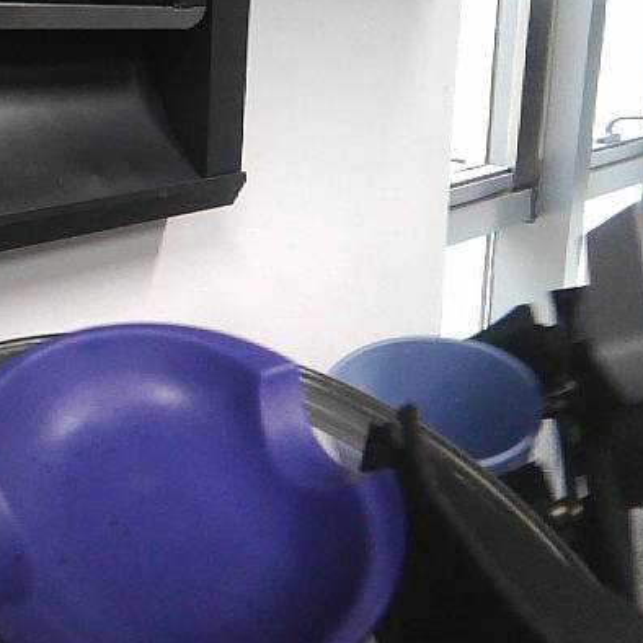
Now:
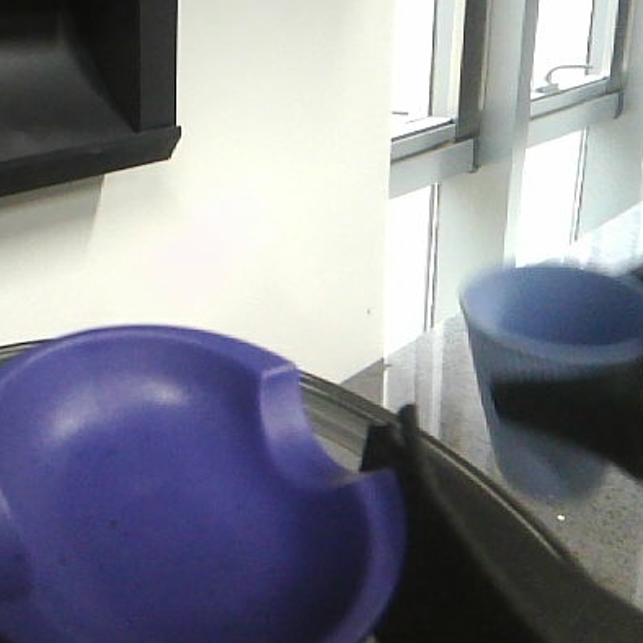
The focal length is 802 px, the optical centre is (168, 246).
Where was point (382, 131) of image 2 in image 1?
[443, 181]
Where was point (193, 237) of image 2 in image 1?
[251, 281]
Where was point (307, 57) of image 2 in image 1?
[370, 107]
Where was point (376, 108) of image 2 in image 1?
[437, 158]
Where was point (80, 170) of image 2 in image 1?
[147, 213]
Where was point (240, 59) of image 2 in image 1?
[304, 108]
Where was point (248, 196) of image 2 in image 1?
[307, 242]
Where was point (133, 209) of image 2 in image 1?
[193, 252]
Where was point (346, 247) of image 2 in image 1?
[404, 296]
